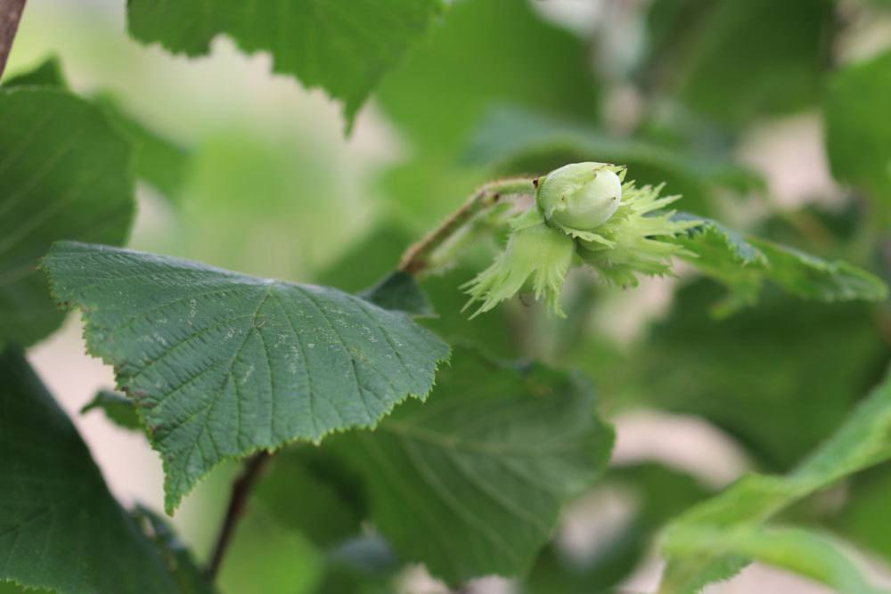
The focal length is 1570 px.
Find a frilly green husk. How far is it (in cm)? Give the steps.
Pixel: (593, 248)
Edge pixels: (461, 287), (697, 221)
Apparent size = √((697 - 461)² + (287 - 221)²) = 245 px
True size ≈ 4.6 cm
Distance from the camera = focal length · true size / apparent size = 1570 · 4.6 / 245 = 29.5 cm
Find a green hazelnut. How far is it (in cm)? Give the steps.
Pixel: (580, 195)
Edge pixels: (538, 205), (621, 186)
Apparent size = √((621 - 538)² + (205 - 186)²) = 85 px
True size ≈ 1.5 cm
Distance from the camera = focal length · true size / apparent size = 1570 · 1.5 / 85 = 27.7 cm
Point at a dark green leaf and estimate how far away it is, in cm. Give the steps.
Pixel: (237, 353)
Edge pixels: (55, 296), (426, 395)
Apparent size = √((426 - 55)² + (395 - 296)²) = 384 px
True size ≈ 6.8 cm
Distance from the camera = focal length · true size / apparent size = 1570 · 6.8 / 384 = 27.8 cm
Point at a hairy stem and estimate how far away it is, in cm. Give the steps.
Pixel: (461, 218)
Edge pixels: (399, 268), (529, 177)
Apparent size = √((529 - 399)² + (268 - 177)²) = 159 px
True size ≈ 3.2 cm
Distance from the camera = focal length · true size / apparent size = 1570 · 3.2 / 159 = 31.6 cm
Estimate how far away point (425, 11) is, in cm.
33.3
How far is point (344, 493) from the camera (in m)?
0.398
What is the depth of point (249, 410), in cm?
27.2
